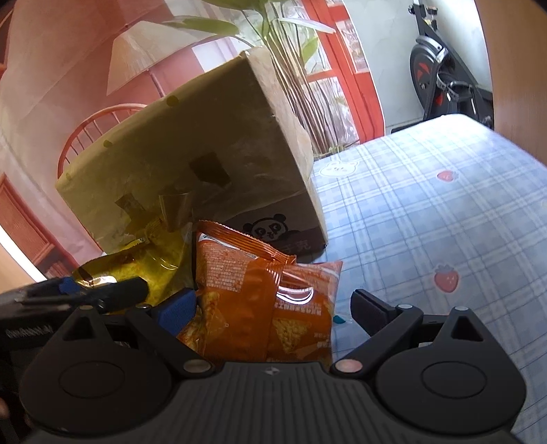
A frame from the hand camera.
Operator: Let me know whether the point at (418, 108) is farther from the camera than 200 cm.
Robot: no
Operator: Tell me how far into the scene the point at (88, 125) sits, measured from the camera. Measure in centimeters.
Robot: 47.5
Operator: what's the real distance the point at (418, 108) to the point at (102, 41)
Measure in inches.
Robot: 63.1
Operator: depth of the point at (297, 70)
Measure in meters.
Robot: 0.522
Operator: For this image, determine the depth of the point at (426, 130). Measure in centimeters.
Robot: 38.0
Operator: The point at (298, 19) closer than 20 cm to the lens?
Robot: no
